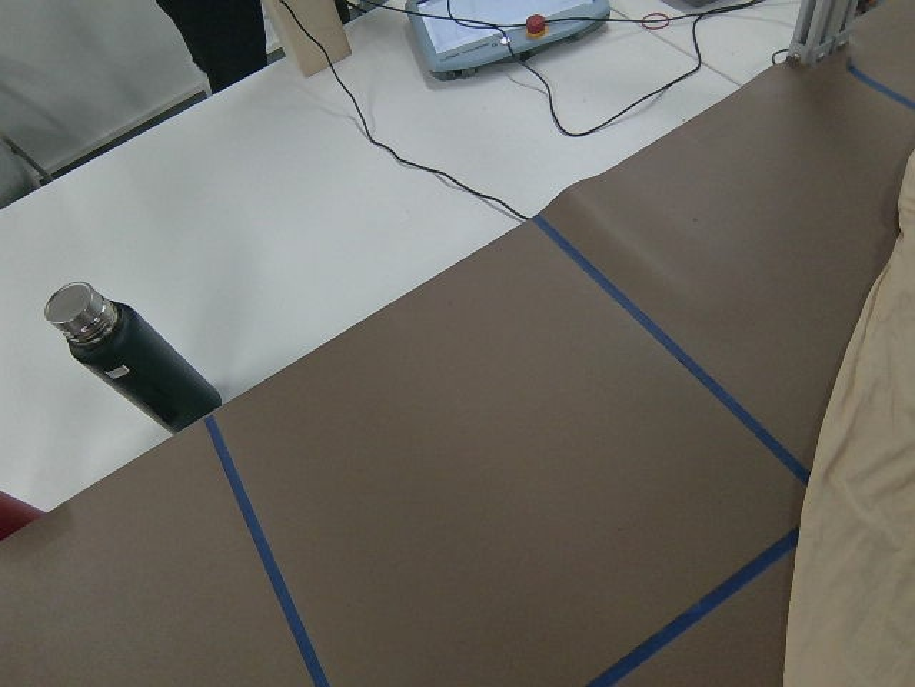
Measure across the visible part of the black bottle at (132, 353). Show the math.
Actual size ~ 6.6 cm
Edge pixels: (106, 381), (155, 331)
Apparent size = sqrt((155 - 106)**2 + (381 - 331)**2) = 70 px
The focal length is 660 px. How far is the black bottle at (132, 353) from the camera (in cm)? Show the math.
Distance from the camera = focal length * actual size / apparent size = 660 * 6.6 / 70 = 62.2 cm
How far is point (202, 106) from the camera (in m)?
1.138
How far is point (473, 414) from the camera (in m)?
0.609
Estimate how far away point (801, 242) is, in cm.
64.0
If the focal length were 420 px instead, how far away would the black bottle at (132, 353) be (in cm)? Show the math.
Distance from the camera = focal length * actual size / apparent size = 420 * 6.6 / 70 = 39.6 cm
